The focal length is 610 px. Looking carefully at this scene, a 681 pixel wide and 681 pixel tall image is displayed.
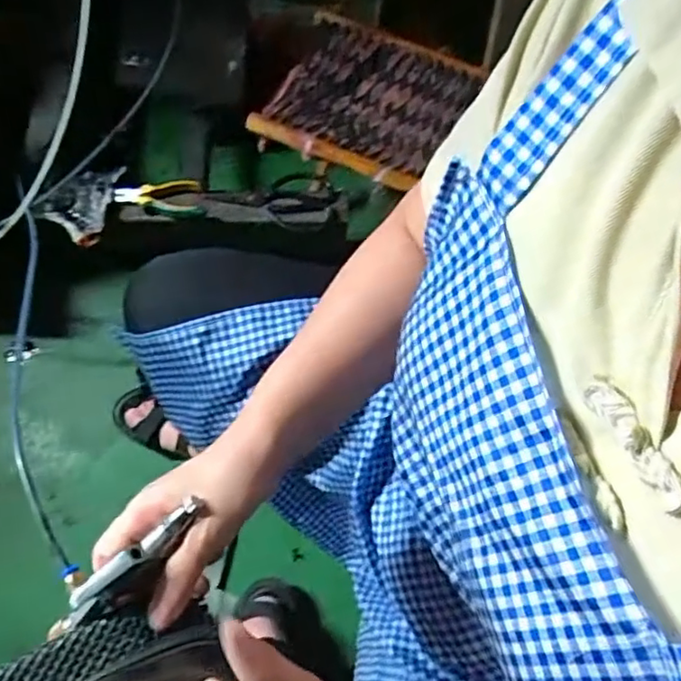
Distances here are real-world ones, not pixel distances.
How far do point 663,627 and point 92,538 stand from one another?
96.4cm

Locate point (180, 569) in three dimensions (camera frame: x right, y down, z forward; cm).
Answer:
(-9.2, 13.1, 34.6)

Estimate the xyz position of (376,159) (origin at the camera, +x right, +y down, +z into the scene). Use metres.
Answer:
(0.054, -0.275, 0.919)

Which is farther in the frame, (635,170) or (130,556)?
(130,556)

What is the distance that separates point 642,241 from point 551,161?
0.190 ft

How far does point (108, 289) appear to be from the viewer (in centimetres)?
109.7

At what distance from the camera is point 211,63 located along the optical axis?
43.72 inches

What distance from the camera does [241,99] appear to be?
1.20m

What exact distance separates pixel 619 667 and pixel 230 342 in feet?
1.36

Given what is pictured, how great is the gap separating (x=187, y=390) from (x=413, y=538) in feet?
0.84

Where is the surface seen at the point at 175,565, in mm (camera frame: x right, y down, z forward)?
(-95, 129, 345)

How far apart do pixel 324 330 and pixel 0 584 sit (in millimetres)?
871

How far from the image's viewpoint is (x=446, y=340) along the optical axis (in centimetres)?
30.6

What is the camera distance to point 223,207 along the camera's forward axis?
3.225ft

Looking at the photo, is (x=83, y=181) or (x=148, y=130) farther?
(x=148, y=130)

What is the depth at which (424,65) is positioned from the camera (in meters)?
0.98

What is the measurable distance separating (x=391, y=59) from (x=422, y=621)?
0.84 m

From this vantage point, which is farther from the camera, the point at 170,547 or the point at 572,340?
the point at 170,547

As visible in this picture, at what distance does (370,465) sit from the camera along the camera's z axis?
1.808ft

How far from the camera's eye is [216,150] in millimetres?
1270

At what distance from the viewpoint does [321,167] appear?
1.01 meters

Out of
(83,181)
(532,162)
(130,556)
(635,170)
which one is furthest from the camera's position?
(83,181)

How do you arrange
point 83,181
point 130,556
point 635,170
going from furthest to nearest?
point 83,181, point 130,556, point 635,170
